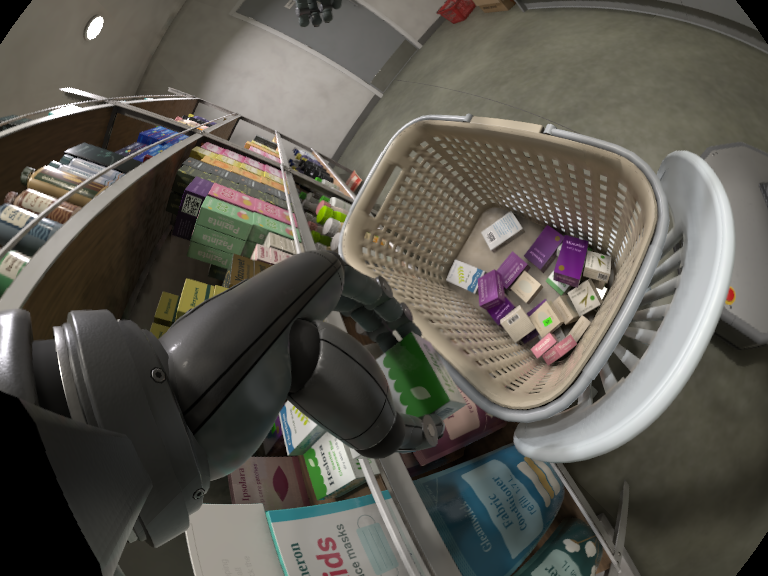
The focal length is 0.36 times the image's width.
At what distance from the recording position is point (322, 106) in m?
2.530

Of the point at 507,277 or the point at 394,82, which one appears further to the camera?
the point at 394,82

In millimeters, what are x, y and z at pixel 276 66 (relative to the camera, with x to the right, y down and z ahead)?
(-1121, -2311, 2044)

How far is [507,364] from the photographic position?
1.303 ft

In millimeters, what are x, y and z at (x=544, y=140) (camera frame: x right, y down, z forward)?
(221, -203, 294)

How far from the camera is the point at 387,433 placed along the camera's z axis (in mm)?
102

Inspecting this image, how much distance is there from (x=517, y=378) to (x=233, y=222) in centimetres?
55.8

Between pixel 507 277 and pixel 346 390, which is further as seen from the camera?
pixel 507 277

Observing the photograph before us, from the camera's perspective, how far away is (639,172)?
190mm

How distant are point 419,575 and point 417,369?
180 mm

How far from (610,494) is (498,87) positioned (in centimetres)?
217.4

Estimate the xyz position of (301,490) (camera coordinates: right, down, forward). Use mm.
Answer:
(-120, 295, 311)

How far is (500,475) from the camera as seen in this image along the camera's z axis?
0.330m

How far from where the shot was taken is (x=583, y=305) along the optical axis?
44.7 centimetres

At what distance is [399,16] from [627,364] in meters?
3.682

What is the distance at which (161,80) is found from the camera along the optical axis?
61.51 inches

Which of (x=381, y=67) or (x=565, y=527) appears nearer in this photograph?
(x=565, y=527)

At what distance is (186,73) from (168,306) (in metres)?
3.103

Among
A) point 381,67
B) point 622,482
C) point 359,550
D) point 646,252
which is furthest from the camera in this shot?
point 381,67

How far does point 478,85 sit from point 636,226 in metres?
1.867

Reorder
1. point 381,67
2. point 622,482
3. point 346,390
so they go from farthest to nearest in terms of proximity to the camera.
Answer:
point 381,67 → point 622,482 → point 346,390

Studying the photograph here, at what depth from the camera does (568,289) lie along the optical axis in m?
0.508

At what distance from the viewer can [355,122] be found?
2777mm
